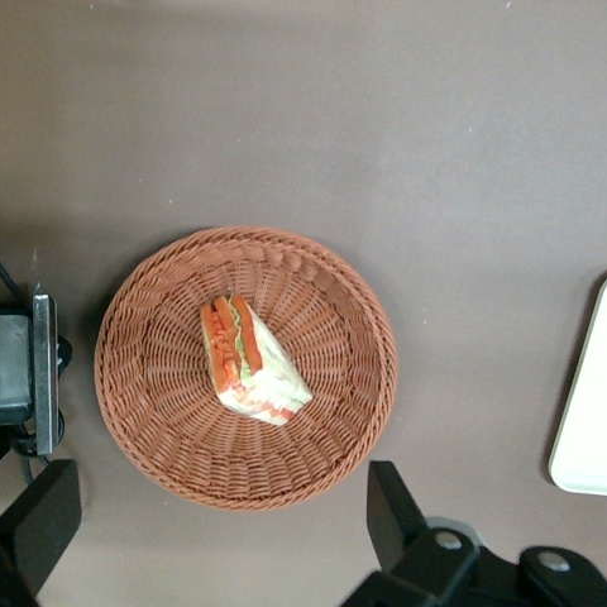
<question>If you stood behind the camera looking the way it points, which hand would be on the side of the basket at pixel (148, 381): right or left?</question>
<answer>left</answer>
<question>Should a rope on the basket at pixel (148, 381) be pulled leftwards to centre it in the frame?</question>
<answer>no</answer>
